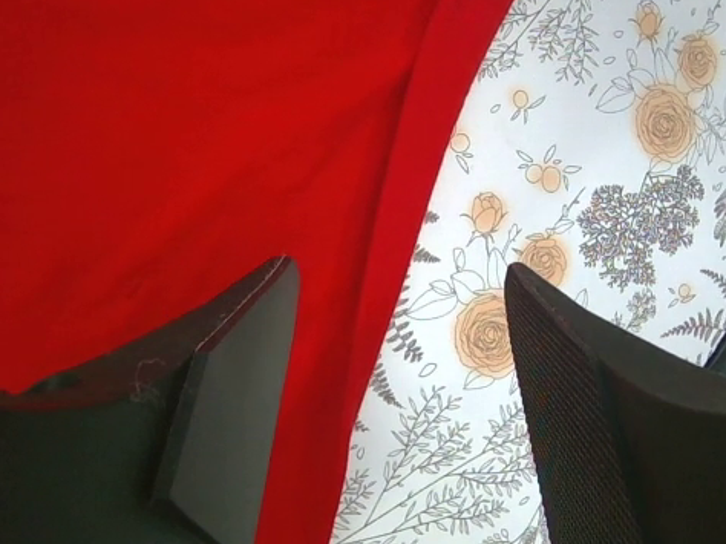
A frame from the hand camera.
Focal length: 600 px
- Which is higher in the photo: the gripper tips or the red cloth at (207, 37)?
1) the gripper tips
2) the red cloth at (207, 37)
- 2
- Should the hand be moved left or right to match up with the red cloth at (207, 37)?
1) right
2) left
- 2
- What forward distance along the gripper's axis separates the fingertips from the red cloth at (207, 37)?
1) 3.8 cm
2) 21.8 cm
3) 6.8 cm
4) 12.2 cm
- 4
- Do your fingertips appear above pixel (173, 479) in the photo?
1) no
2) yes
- 2
